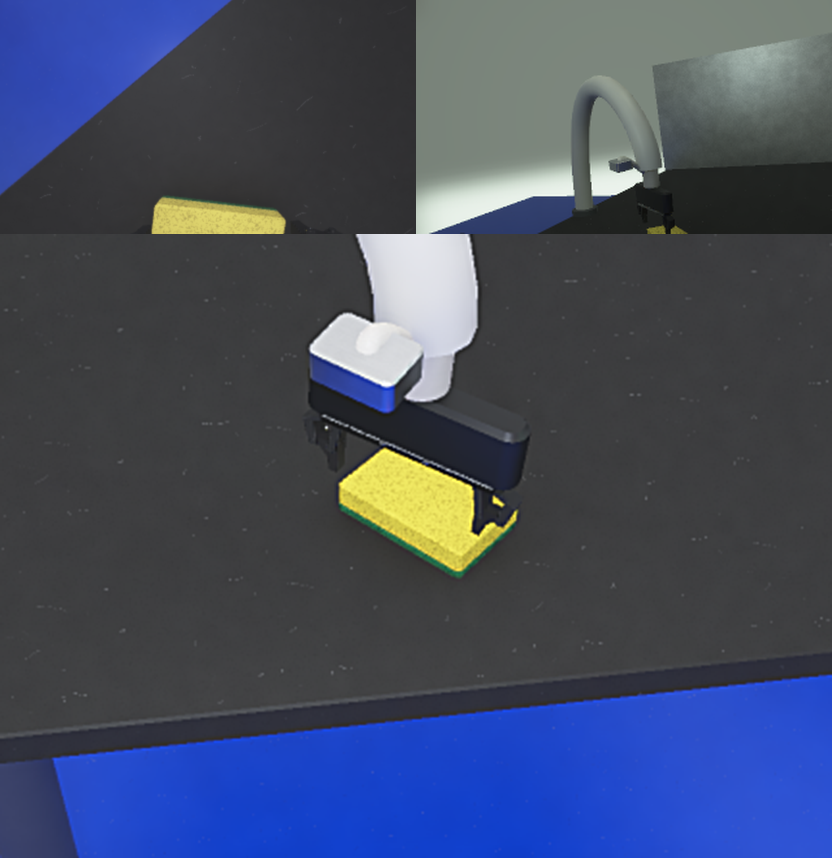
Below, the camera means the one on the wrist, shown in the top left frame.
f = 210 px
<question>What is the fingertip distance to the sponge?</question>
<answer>16mm.</answer>
